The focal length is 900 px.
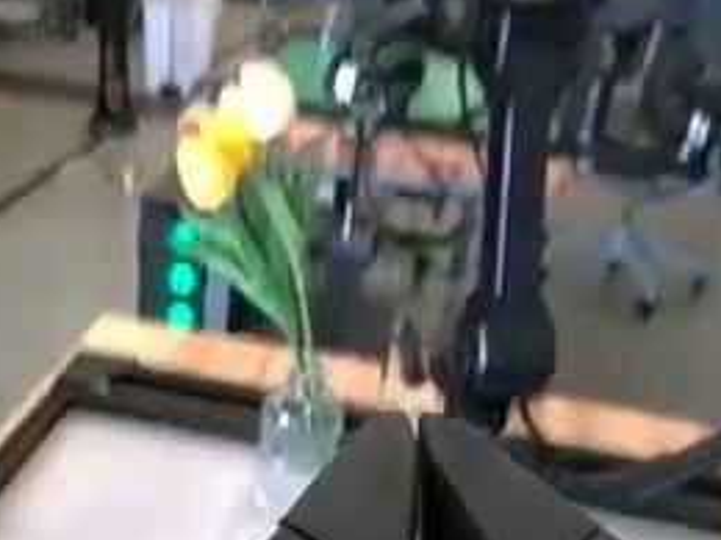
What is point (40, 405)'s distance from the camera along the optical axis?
78.8 centimetres

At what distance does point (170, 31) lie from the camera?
16.313 feet

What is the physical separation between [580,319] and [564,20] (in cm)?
258.9

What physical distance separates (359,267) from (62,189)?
1.650 m

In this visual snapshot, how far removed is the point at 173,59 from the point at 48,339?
2.749 m

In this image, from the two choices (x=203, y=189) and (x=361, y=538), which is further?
(x=203, y=189)

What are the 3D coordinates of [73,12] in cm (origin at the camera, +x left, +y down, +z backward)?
(175.2, -156.8, -547.4)

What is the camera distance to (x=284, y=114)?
23.22 inches

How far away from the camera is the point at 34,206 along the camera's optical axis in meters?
3.579

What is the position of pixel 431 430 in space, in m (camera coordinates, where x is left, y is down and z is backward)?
(-0.008, 0.018, -0.100)

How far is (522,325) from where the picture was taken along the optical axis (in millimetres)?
717

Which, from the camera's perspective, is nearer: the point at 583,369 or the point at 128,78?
the point at 583,369

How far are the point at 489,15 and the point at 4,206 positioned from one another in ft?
10.650

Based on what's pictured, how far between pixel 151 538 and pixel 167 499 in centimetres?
4.8

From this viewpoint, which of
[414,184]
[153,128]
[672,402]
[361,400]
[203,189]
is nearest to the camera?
[203,189]

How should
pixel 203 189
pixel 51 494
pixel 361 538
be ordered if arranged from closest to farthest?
pixel 361 538 → pixel 203 189 → pixel 51 494

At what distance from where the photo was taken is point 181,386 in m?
0.856

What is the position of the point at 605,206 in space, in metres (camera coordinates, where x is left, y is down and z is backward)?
(-1.061, -0.275, -3.943)

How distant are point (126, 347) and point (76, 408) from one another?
0.105 meters

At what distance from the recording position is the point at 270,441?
0.702 meters

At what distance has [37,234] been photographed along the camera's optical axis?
3.332m

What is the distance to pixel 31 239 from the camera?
329.9cm

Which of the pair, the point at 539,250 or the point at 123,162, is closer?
the point at 539,250
